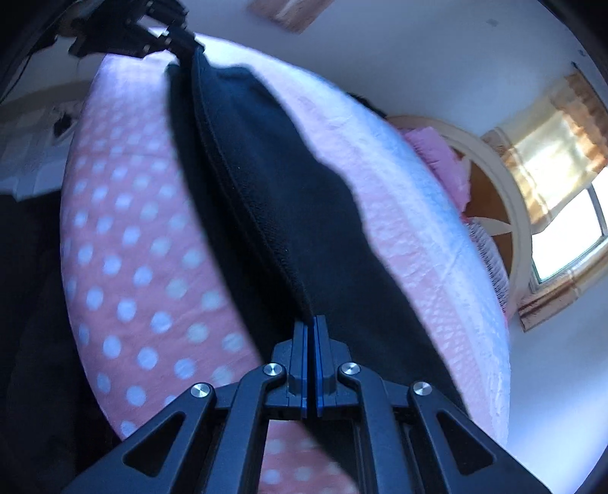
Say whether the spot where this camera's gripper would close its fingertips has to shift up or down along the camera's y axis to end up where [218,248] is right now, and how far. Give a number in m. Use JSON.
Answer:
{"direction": "up", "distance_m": 0.045}

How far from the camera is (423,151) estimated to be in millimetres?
1177

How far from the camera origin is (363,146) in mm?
466

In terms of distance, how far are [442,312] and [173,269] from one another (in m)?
0.37

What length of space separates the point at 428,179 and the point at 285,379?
1083 millimetres

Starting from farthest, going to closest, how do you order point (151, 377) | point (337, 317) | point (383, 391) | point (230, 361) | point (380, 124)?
point (380, 124), point (337, 317), point (230, 361), point (151, 377), point (383, 391)

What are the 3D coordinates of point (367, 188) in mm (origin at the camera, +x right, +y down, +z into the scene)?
(99, -116, 352)

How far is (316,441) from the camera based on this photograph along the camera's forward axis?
0.12 metres

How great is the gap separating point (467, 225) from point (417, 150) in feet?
1.86

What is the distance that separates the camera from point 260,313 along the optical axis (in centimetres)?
13.9

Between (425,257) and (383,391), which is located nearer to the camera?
(383,391)

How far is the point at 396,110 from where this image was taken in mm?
1590

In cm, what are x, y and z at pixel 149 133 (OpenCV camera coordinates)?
(-13.2, -10.9, 14.5)

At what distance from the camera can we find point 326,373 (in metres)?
0.07

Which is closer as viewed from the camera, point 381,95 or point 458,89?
point 458,89

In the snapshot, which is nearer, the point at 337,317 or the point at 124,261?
the point at 124,261

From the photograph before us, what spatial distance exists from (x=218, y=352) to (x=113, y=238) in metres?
0.09

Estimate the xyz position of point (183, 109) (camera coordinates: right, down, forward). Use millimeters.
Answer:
(-121, -151, 173)

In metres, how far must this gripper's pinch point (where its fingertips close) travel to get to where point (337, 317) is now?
0.05

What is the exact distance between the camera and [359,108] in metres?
0.78

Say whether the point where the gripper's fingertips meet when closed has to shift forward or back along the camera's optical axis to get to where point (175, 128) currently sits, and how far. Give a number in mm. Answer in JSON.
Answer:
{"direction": "forward", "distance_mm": 33}

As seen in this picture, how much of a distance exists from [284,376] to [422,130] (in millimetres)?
1621

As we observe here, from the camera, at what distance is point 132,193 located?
0.389 feet

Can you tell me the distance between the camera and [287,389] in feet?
0.23

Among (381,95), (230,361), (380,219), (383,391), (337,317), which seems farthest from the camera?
(381,95)

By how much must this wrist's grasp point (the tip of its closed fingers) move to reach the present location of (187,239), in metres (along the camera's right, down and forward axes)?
(-0.074, -0.050, 0.004)

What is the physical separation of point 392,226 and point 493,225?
1622mm
